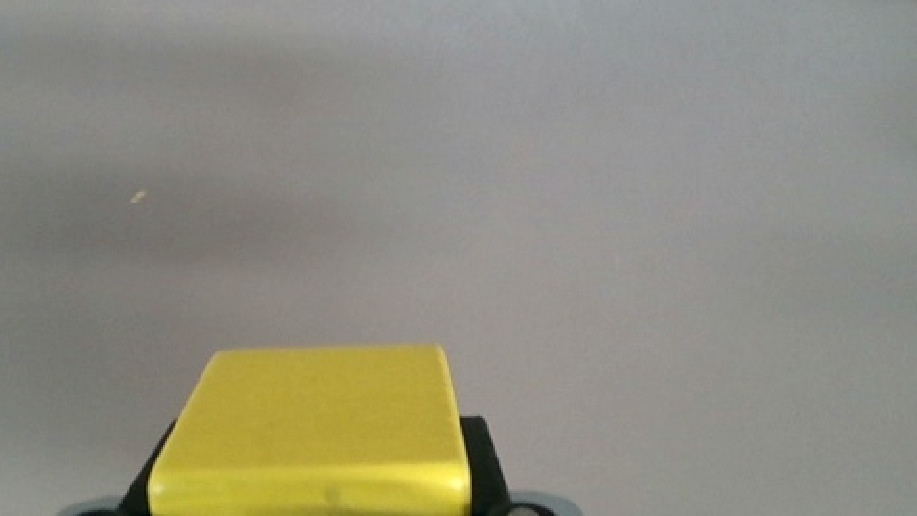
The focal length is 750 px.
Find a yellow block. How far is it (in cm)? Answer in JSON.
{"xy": [309, 486], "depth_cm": 11.5}
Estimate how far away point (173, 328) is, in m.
0.49
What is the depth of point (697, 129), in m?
0.45
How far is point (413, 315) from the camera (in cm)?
48.4
